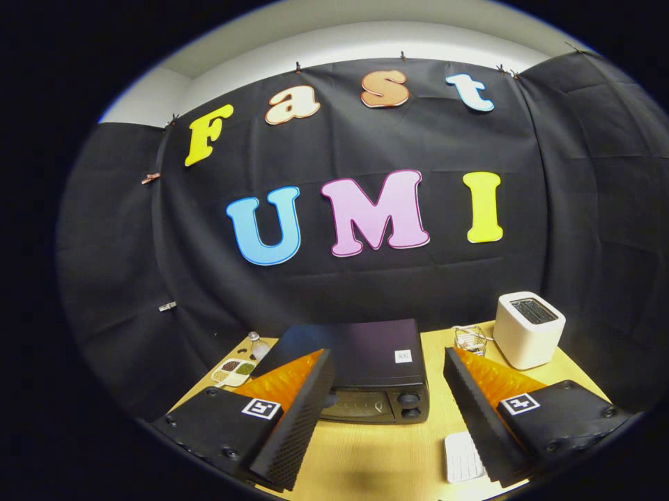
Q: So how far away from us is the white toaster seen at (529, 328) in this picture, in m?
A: 0.308 meters
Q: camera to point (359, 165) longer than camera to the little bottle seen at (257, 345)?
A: yep
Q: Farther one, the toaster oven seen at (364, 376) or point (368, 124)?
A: point (368, 124)
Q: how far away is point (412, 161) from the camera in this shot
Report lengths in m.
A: 0.737 meters
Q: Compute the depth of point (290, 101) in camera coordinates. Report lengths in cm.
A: 76.7 centimeters
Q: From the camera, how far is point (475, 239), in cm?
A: 71.9 centimeters
